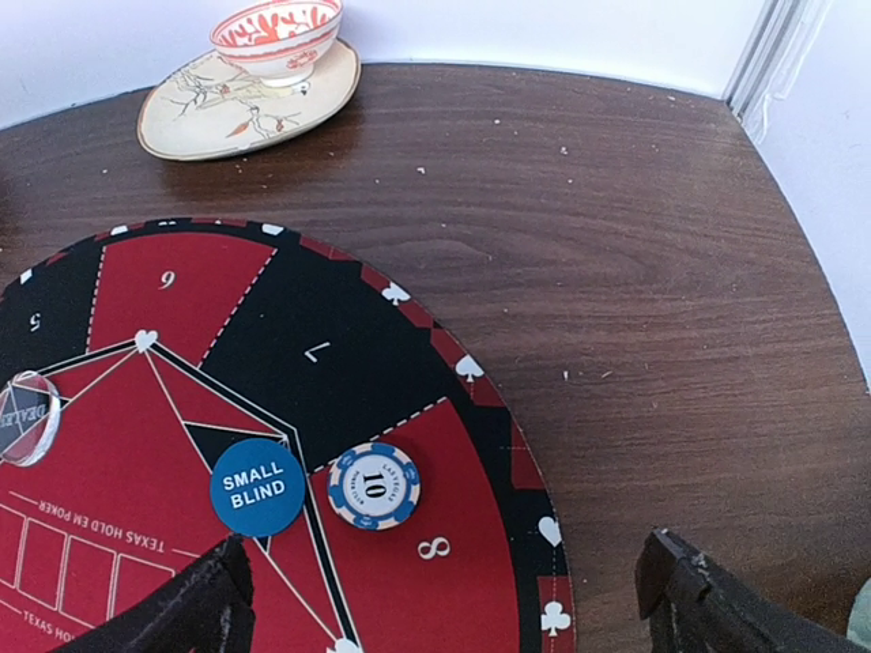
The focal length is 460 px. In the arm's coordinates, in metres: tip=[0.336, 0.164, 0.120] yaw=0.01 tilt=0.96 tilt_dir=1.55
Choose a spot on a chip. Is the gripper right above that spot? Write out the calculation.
Chip: pixel (373, 476)
Spot straight below the gripper: (442, 572)
Offset right in the picture ≈ -0.030 m
Offset up in the picture ≈ 0.043 m
Picture right, in the arm's axes = (cos(yaw), sin(yaw)) = (cos(0.01), sin(0.01)) = (1.000, 0.010)
Picture up, in the arm's axes = (-sin(yaw), cos(yaw)) = (-0.010, 1.000)
Move = offset right × picture right + offset up × picture up = -0.030 × (1.000, 0.010) + 0.043 × (-0.010, 1.000) = (-0.030, 0.043) m
Goal = tip + move = (0.336, 0.164) + (-0.030, 0.043) = (0.306, 0.207) m
Length of the move = √((-0.030)² + 0.043²) = 0.052 m
Lined up (within 0.02 m)? 0.052 ≥ 0.02, so no
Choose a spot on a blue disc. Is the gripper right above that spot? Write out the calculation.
Blue disc: pixel (259, 479)
Spot straight below the gripper: (442, 572)
Offset right in the picture ≈ -0.086 m
Offset up in the picture ≈ 0.040 m
Picture right, in the arm's axes = (cos(yaw), sin(yaw)) = (cos(0.01), sin(0.01)) = (1.000, 0.010)
Picture up, in the arm's axes = (-sin(yaw), cos(yaw)) = (-0.010, 1.000)
Move = offset right × picture right + offset up × picture up = -0.086 × (1.000, 0.010) + 0.040 × (-0.010, 1.000) = (-0.086, 0.039) m
Goal = tip + move = (0.336, 0.164) + (-0.086, 0.039) = (0.250, 0.203) m
Length of the move = √((-0.086)² + 0.039²) = 0.094 m
Lined up (within 0.02 m)? 0.094 ≥ 0.02, so no
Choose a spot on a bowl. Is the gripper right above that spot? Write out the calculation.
Bowl: pixel (276, 30)
Spot straight below the gripper: (442, 572)
Offset right in the picture ≈ -0.150 m
Offset up in the picture ≈ 0.420 m
Picture right, in the arm's axes = (cos(yaw), sin(yaw)) = (cos(0.01), sin(0.01)) = (1.000, 0.010)
Picture up, in the arm's axes = (-sin(yaw), cos(yaw)) = (-0.010, 1.000)
Move = offset right × picture right + offset up × picture up = -0.150 × (1.000, 0.010) + 0.420 × (-0.010, 1.000) = (-0.154, 0.418) m
Goal = tip + move = (0.336, 0.164) + (-0.154, 0.418) = (0.182, 0.582) m
Length of the move = √((-0.154)² + 0.418²) = 0.445 m
Lined up (within 0.02 m)? 0.445 ≥ 0.02, so no
